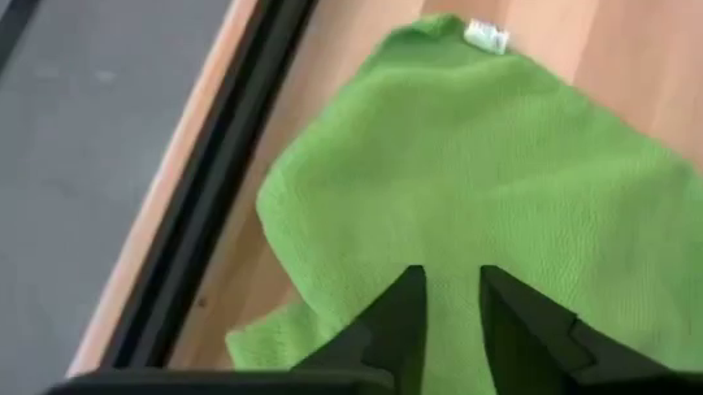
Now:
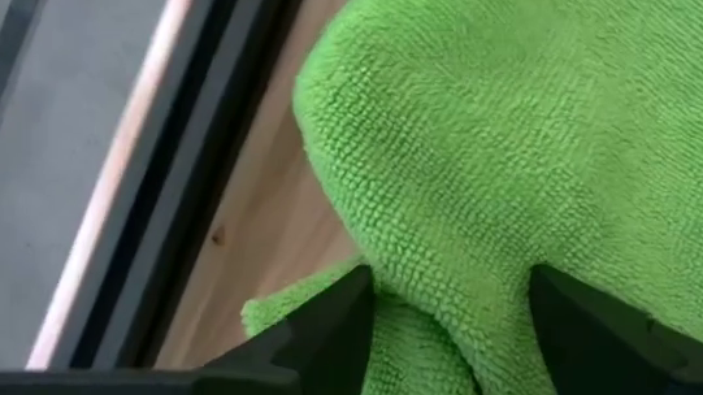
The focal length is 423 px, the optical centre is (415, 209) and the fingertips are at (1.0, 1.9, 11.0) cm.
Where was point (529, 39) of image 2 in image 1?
[392, 162]
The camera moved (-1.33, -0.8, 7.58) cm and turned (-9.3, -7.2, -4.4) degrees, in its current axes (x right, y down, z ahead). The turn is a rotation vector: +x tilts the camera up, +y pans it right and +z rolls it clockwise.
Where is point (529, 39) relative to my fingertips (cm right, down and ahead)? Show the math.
Same point in image 1: (392, 162)
Lens distortion: small
Without the rotation = (392, 162) rotated by (9.3, 7.2, 4.4) degrees = (452, 91)
Parallax in x = 452 − 529 = -77 px
Pixels from centre = 452 − 415 = 37 px
Depth = (focal length × move right − pixels from centre × move ahead) ÷ parallax = (423 × (-1.33) − 37 × 7.58) ÷ (-77) = (-562.59 − 280.46) ÷ (-77) = -843.05 ÷ (-77) = 10.9 cm
Right of the camera = (x − centre x) × depth ÷ focal length = (529 − 415) × 10.9 ÷ 423 = 2.9 cm
Down from the camera = (y − centre y) × depth ÷ focal length = (39 − 209) × 10.9 ÷ 423 = -4.4 cm
From the fingertips = (right, down, depth) − fingertips = (2.9, -4.4, 10.9) − (1.0, 1.9, 11.0) = (1.9, -6.3, -0.1) cm
Would the fingertips close on that exact spot? no
